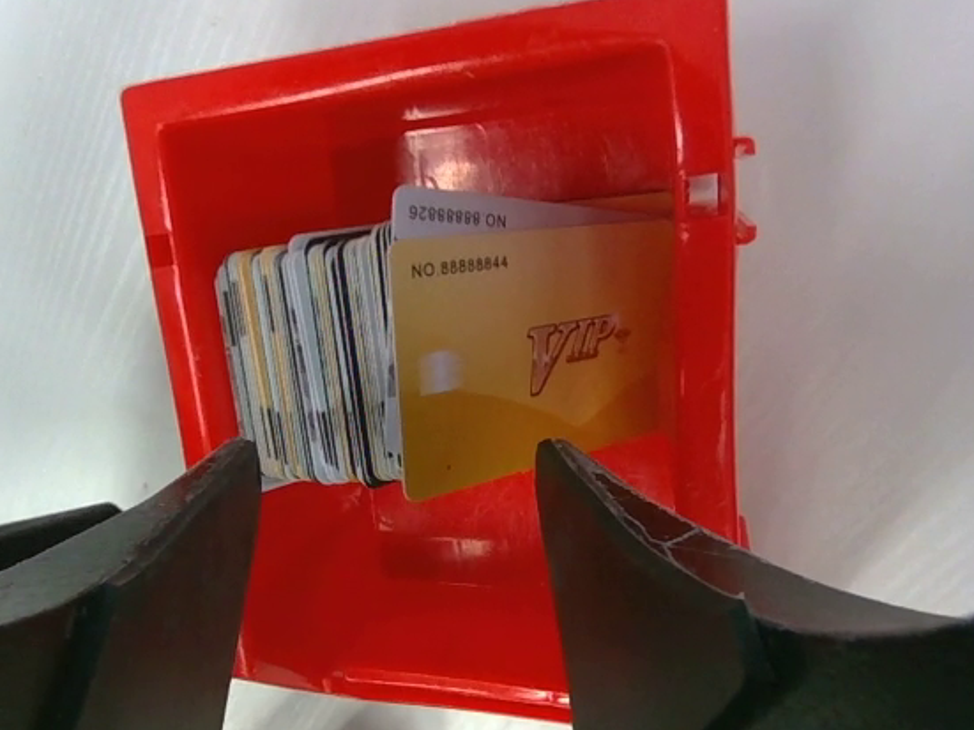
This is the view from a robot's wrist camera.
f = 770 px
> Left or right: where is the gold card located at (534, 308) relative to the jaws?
right
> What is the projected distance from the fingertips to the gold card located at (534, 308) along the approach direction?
2.4 cm
